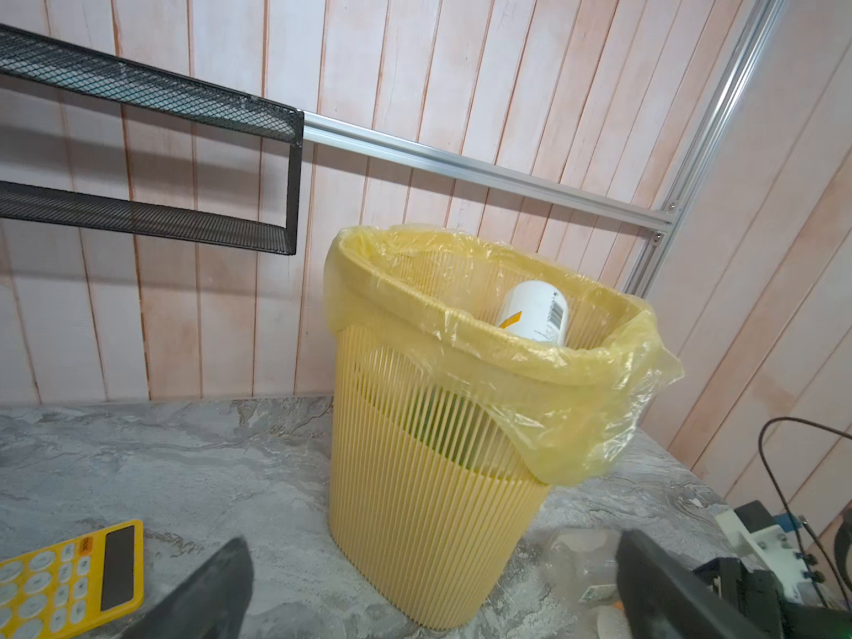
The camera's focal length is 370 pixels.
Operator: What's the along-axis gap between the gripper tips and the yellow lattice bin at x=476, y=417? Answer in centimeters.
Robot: Close to 12.9 centimeters.
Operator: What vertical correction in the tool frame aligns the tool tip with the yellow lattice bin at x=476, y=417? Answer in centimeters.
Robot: For the arm to point straight at the yellow lattice bin at x=476, y=417, its up/down shift in the tool frame is 6.2 centimeters down.
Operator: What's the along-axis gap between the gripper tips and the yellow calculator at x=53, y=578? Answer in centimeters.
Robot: Close to 12.6 centimeters.
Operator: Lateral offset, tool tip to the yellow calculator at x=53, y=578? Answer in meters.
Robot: 0.315 meters left to line up with the yellow calculator at x=53, y=578.
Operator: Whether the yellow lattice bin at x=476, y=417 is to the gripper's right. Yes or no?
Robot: yes
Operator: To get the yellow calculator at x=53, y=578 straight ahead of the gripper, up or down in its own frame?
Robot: In the gripper's own frame, the vertical direction toward the yellow calculator at x=53, y=578 is down.
